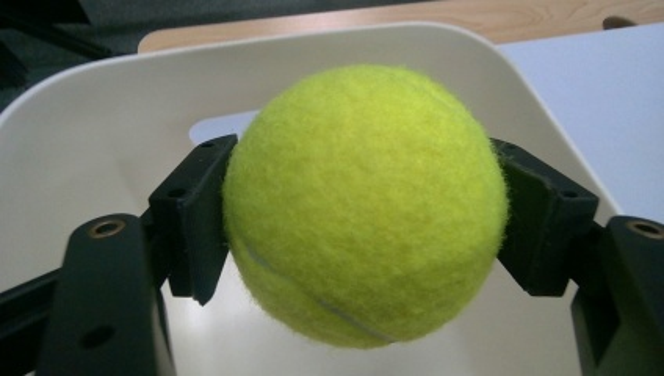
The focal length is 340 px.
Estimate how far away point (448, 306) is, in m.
0.060
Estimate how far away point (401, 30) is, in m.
0.139
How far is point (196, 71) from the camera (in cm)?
13.3
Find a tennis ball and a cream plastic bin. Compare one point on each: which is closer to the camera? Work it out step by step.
Tennis ball: at (365, 196), depth ~ 5.0 cm
Cream plastic bin: at (96, 141), depth ~ 13.9 cm
Depths: 5.0 < 13.9
Closer to the camera: tennis ball
